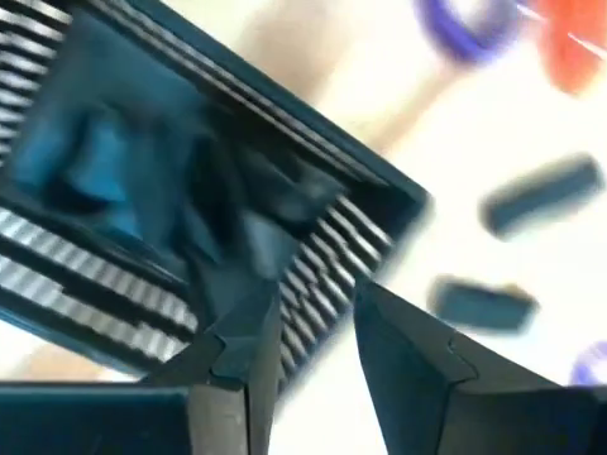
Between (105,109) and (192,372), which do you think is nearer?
(192,372)

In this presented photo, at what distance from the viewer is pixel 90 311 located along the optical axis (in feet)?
0.488

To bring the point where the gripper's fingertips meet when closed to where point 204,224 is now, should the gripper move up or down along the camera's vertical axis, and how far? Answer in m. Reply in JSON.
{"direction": "up", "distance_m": 0.021}

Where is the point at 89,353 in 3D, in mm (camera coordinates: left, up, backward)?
(75, -44, -138)

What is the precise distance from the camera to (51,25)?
5.45 inches

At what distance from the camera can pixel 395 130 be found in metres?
0.182

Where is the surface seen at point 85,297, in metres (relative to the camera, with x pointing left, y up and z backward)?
(0.084, -0.027, -0.152)

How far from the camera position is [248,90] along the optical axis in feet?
0.412

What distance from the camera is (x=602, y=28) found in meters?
0.179

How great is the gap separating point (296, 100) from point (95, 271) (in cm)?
11.0

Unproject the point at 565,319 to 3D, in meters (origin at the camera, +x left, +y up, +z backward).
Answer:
(-0.142, -0.050, -0.230)

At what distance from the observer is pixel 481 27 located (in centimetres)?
17.1

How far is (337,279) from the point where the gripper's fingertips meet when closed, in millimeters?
50

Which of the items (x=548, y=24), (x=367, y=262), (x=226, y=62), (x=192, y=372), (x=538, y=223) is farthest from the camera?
(x=538, y=223)

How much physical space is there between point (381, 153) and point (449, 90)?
0.126ft

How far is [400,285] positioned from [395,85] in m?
0.095

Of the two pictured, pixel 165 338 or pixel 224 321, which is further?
pixel 165 338

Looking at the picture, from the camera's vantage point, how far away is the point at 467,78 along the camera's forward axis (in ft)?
0.586

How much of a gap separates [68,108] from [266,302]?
126mm

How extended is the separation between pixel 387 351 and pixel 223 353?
3.4 cm

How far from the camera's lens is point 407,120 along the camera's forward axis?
18.1cm

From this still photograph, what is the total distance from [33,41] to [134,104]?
0.039 m

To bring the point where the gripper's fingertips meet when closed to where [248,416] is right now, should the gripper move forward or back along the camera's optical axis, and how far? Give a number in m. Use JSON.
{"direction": "back", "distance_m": 0.049}

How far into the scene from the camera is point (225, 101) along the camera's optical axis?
161mm

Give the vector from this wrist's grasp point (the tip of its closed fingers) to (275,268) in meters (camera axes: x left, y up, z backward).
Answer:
(0.015, 0.003, -0.063)

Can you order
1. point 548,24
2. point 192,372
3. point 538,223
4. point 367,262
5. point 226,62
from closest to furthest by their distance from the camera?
point 192,372 → point 226,62 → point 367,262 → point 548,24 → point 538,223

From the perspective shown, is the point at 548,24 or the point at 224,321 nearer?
the point at 224,321
